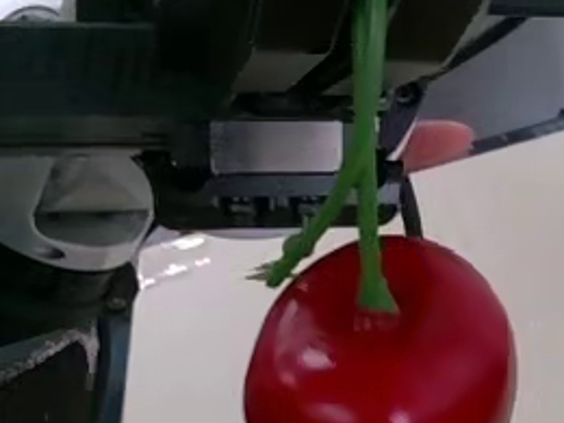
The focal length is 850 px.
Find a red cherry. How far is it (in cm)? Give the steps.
Location: (378, 415)
Edges: (246, 386), (515, 386)
Span in the image = 515 - 246 = 269 px
Actual span ~ 3.0 cm
Depth = focal length * actual span / span in the image = 850 * 3.0 / 269 = 9.5 cm
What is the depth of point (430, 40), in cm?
7.3
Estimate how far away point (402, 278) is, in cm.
9.4
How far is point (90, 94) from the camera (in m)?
0.110
